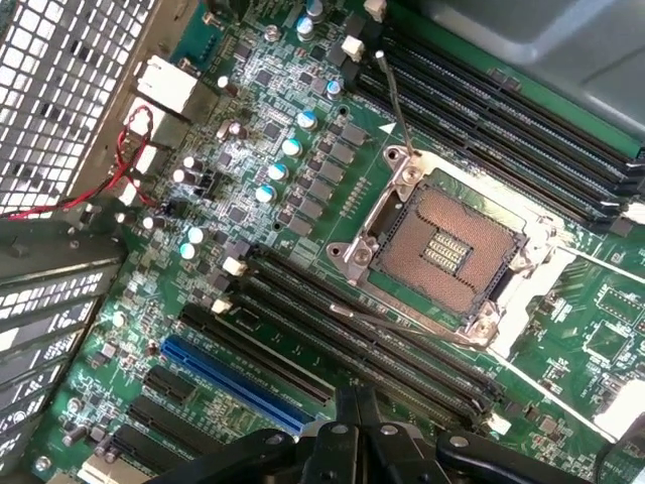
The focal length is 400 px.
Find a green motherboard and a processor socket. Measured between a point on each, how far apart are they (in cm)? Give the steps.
Green motherboard: at (578, 350), depth ~ 19.8 cm
Processor socket: at (448, 252), depth ~ 19.9 cm
Gap in the image plane ~ 8.2 cm
Depth gap = 19.9 - 19.8 = 0.1 cm
Distance = sqrt(gap in the image plane**2 + depth gap**2) = sqrt(8.2**2 + 0.1**2) = 8.2 cm
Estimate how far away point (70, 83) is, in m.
0.146
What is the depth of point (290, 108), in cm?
20.0
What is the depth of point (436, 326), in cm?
20.1
